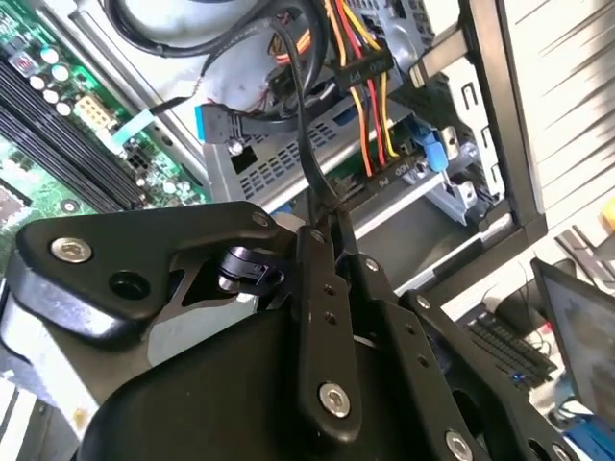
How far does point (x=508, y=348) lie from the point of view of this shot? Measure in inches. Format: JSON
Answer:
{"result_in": 31.2}
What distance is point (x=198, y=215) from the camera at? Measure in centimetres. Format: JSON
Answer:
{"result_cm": 9.8}
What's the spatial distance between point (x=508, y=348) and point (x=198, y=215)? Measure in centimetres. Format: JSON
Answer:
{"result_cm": 86.6}
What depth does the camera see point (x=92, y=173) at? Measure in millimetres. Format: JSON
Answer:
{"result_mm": 268}
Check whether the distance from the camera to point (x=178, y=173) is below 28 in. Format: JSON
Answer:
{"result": true}
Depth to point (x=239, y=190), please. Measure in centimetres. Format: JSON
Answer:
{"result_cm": 20.9}
